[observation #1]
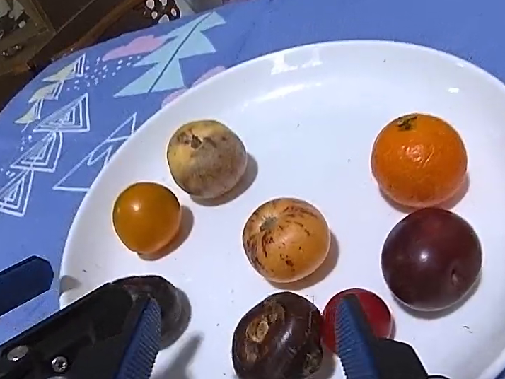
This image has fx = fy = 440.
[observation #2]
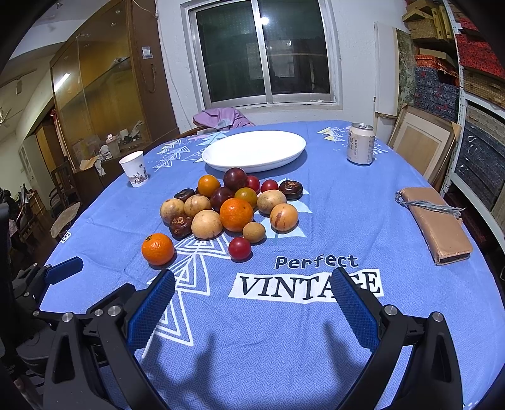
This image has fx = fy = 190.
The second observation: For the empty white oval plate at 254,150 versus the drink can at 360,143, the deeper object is the empty white oval plate.
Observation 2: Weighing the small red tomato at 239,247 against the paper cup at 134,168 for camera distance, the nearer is the small red tomato.
